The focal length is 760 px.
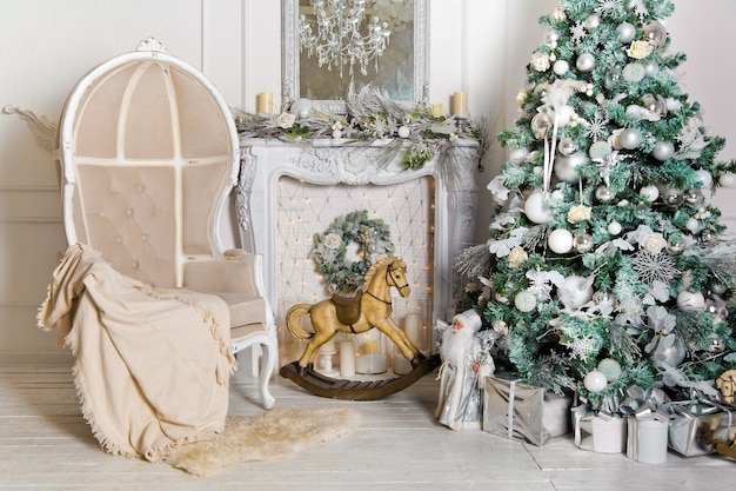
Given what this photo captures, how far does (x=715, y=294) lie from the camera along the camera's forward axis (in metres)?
3.00

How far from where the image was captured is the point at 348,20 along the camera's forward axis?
164 inches

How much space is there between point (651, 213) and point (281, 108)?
6.85 feet

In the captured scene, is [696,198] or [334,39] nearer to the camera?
[696,198]

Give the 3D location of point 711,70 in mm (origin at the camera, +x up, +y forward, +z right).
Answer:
(895, 3881, 1757)

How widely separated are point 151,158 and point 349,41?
125cm

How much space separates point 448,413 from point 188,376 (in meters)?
1.09

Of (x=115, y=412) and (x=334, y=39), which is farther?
(x=334, y=39)

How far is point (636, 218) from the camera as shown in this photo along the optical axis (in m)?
2.99

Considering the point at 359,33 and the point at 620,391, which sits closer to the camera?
the point at 620,391

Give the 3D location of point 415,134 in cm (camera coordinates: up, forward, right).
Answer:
(58, 396, 25)

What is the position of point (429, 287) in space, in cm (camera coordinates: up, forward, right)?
(-24, 432, 35)

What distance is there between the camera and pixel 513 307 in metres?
3.20

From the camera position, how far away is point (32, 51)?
165 inches

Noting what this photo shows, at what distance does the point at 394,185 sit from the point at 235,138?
0.98 metres

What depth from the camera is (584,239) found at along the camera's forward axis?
300cm

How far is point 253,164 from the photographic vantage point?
3.99 m

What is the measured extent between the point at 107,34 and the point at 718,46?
325 cm

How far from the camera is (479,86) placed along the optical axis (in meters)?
4.27

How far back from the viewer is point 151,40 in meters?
3.61

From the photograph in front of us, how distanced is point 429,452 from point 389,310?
100 cm
